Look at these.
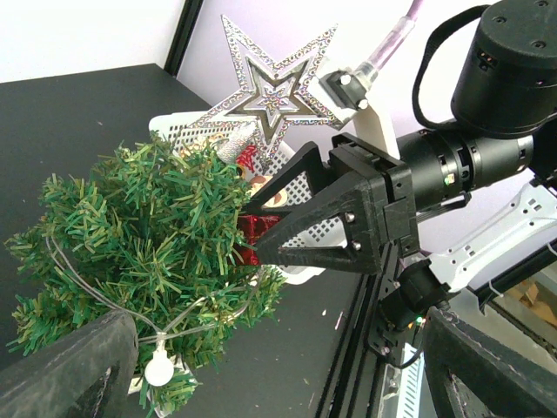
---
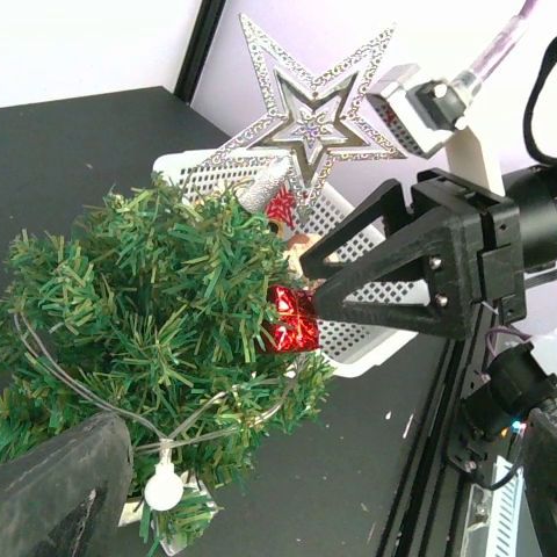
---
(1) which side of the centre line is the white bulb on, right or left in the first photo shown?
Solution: left
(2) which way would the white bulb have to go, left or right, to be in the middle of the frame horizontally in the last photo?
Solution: right
